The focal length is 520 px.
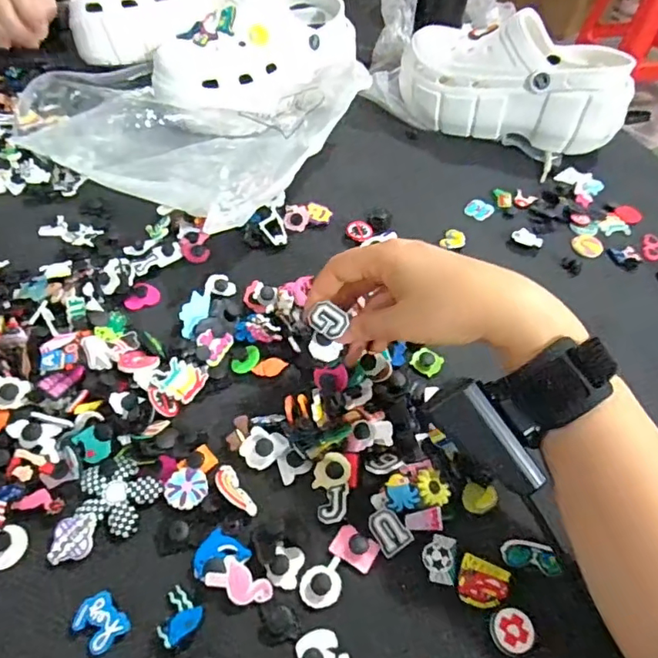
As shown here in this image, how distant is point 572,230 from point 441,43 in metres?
0.253

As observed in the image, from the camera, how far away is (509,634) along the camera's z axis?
0.288 m

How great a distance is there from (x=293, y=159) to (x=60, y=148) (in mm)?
259

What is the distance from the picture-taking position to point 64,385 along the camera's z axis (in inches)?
14.19

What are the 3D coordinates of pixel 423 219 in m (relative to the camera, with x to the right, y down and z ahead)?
(0.093, -0.107, 0.508)

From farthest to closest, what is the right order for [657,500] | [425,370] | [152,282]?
[152,282] > [425,370] > [657,500]

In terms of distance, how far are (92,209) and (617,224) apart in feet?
1.673

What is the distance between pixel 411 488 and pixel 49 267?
0.348 meters

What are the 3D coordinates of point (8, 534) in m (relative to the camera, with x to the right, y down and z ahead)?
(-0.191, 0.122, 0.312)

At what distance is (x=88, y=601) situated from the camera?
287 millimetres

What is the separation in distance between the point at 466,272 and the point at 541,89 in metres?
0.359

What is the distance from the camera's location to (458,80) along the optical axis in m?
0.552

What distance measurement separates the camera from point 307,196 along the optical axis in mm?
531

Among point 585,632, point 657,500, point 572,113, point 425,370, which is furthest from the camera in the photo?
point 572,113

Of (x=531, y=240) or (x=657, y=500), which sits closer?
(x=657, y=500)

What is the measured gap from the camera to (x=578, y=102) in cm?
52.0

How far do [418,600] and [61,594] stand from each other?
0.677 feet

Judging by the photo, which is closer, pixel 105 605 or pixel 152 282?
pixel 105 605

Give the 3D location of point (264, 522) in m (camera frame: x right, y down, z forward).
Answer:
(-0.039, 0.119, 0.320)

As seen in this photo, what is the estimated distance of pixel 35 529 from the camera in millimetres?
319

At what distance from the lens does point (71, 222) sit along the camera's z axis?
1.598 feet

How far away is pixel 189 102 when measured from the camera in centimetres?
52.9

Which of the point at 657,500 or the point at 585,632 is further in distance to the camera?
the point at 585,632
